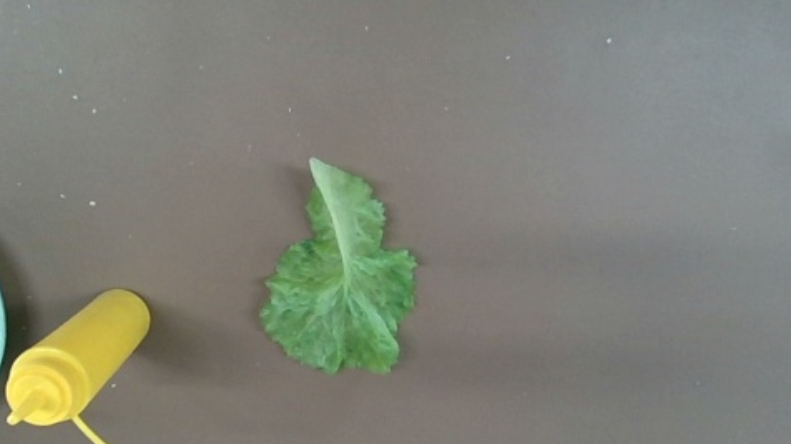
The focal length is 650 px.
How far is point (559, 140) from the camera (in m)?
0.474
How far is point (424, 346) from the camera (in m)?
0.517
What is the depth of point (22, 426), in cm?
53.4
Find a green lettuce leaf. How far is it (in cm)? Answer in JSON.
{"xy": [343, 291], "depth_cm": 48.3}
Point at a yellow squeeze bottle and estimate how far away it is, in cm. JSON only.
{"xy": [55, 378], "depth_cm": 36.3}
